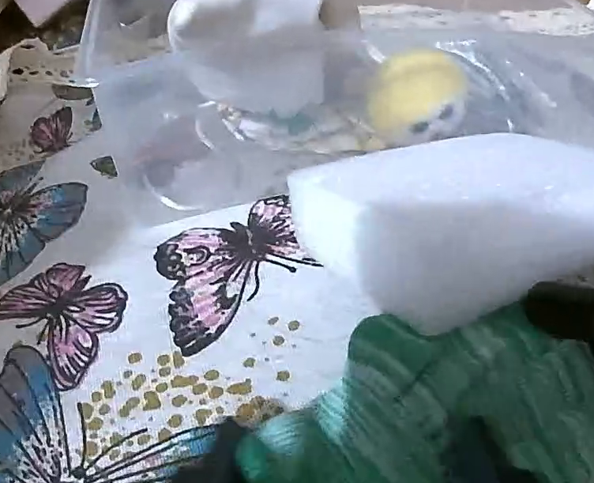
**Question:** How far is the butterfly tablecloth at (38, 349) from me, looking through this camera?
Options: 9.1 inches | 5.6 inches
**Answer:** 5.6 inches

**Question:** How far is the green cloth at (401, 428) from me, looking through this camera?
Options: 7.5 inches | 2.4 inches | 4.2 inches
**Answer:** 4.2 inches

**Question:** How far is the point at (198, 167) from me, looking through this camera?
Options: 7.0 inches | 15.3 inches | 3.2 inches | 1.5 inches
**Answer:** 7.0 inches

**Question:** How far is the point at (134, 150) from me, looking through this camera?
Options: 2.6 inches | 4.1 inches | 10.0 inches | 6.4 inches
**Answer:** 6.4 inches

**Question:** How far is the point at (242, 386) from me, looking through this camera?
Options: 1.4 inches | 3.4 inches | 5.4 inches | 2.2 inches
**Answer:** 5.4 inches

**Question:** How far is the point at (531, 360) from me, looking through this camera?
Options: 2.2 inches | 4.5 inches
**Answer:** 4.5 inches

